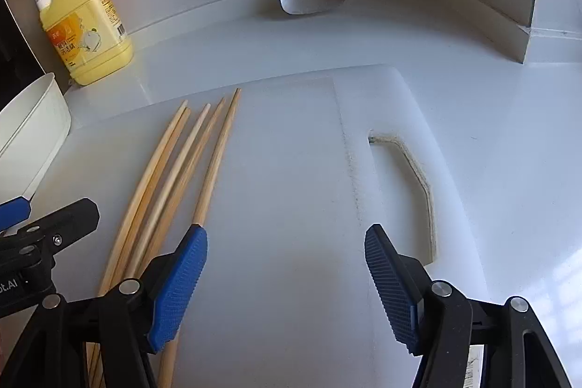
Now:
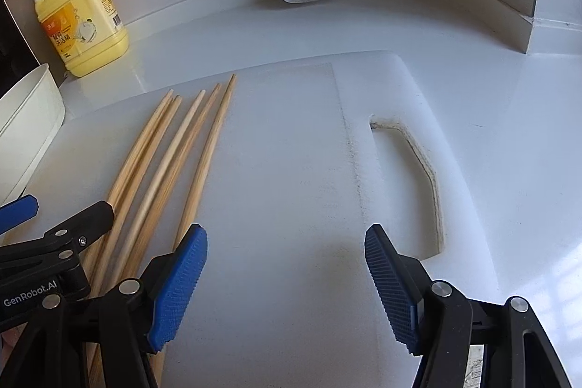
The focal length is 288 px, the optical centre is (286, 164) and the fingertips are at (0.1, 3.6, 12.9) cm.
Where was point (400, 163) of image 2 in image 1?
[397, 176]
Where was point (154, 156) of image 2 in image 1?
[166, 166]
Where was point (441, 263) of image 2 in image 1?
[435, 271]
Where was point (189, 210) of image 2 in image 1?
[198, 219]
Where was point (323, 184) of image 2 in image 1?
[323, 196]
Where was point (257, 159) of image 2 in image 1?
[261, 171]
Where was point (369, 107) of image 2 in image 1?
[368, 121]
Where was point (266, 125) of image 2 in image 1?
[269, 139]
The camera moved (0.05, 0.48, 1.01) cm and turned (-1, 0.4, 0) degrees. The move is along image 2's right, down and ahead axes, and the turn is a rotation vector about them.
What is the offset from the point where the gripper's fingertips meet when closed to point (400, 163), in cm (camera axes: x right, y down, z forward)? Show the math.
Match in image 1: (397, 176)
Lens distortion: small
Without the rotation = (397, 176) rotated by (1, -0.4, 0) degrees = (395, 171)
Disparity in y = 171 - 163 = 8 px, too small to triangulate
Depth ≈ 15.4 cm
Right of the camera ≈ 6.5 cm
Down from the camera ≈ 0.0 cm
From the fingertips = (right, down, depth) - fingertips = (6.5, 0.0, 15.4) - (0.1, 3.6, 12.9) = (6.4, -3.6, 2.5) cm
Would the fingertips close on that exact spot? no
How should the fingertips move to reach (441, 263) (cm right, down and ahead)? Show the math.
Match in image 1: (435, 271)
Lens distortion: too large to triangulate
Depth ≈ 11.3 cm
Right of the camera ≈ 7.2 cm
Down from the camera ≈ 4.6 cm
From the fingertips = (right, down, depth) - fingertips = (7.2, 4.6, 11.3) - (0.1, 3.6, 12.9) = (7.1, 1.0, -1.6) cm
Would the fingertips close on that exact spot? no
